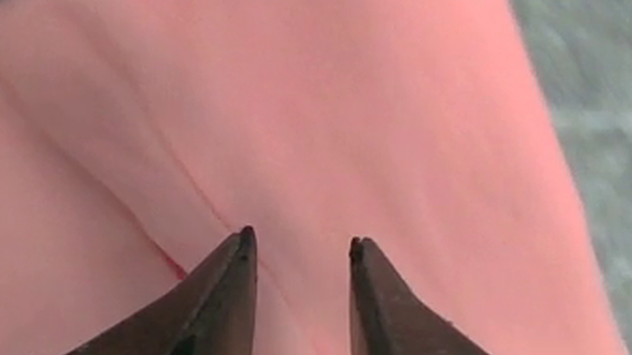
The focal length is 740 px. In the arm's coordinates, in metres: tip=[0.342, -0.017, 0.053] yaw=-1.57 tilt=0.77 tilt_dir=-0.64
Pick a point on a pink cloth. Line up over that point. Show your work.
Pink cloth: at (282, 51)
Going straight down, the gripper lands at: (225, 192)
Error right in the picture ~ 0.016 m
Error up in the picture ~ 0.034 m
Picture right, in the arm's axes = (cos(yaw), sin(yaw)) = (cos(-1.57), sin(-1.57)) = (0.001, -1.000)
Picture up, in the arm's axes = (-sin(yaw), cos(yaw)) = (1.000, 0.001)
Move = error right * picture right + error up * picture up = 0.016 * (0.001, -1.000) + 0.034 * (1.000, 0.001) = (0.034, -0.016) m
Target = tip + move = (0.342, -0.017) + (0.034, -0.016) = (0.376, -0.033) m
Distance to move = sqrt(0.034**2 + (-0.016)**2) = 0.038 m
Lined up before the move (within 0.02 m)? 0.038 >= 0.02, so no
